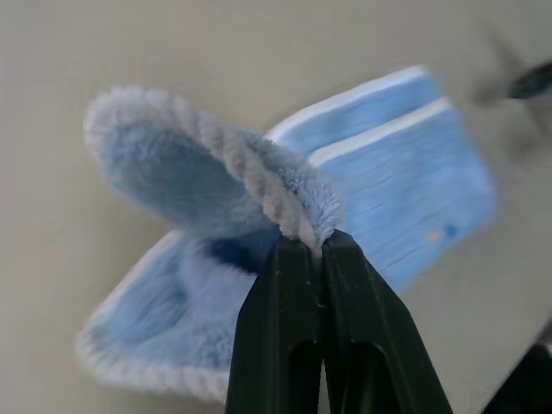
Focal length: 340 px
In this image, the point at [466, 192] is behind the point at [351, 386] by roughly 20 centimeters.
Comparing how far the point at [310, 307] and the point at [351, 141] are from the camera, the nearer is the point at [310, 307].
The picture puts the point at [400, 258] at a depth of 22 centimeters.
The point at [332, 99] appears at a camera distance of 24 centimeters.
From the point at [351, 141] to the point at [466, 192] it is 10 centimeters.
